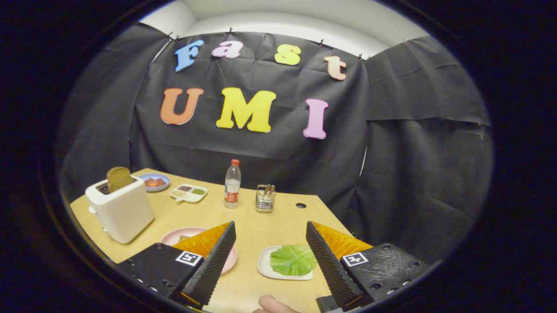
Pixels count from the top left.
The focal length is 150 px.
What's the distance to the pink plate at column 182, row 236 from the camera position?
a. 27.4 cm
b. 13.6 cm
a
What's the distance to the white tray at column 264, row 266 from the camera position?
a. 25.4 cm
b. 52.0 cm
a
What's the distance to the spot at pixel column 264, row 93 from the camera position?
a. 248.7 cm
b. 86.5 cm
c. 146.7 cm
b
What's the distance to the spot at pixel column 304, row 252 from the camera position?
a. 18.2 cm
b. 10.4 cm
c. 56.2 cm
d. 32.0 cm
d
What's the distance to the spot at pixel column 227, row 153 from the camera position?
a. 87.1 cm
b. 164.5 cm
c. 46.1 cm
a
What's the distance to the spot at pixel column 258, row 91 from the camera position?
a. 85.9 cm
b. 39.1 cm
a
